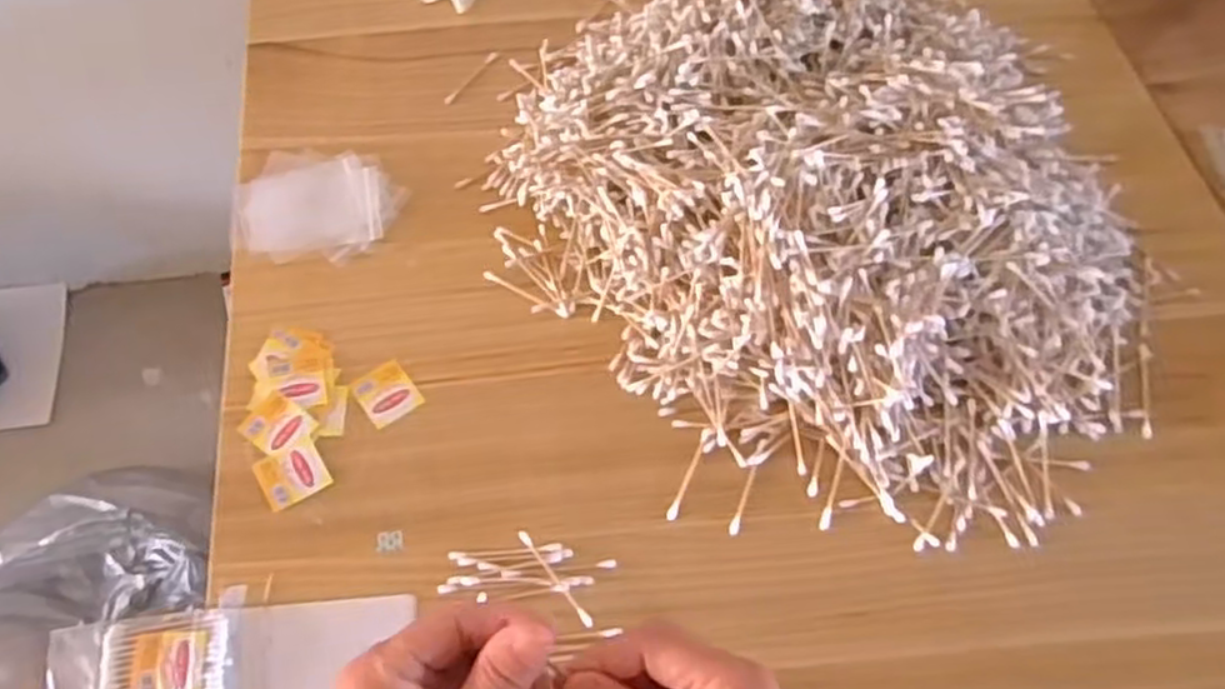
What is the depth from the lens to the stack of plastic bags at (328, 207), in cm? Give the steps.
Edge pixels: (234, 212), (400, 202)
Real span across the line of sight ≈ 14.2 cm
Span in the image = √((400 - 234)² + (212 - 202)²) = 166 px
Focal length ≈ 920 px
Distance = focal length × real span / span in the image = 920 × 14.2 / 166 = 78.7 cm
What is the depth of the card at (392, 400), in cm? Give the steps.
Edge pixels: (361, 412), (411, 378)
Real span across the line of sight ≈ 4.7 cm
Span in the image = √((411 - 361)² + (412 - 378)²) = 60 px
Distance = focal length × real span / span in the image = 920 × 4.7 / 60 = 72.1 cm
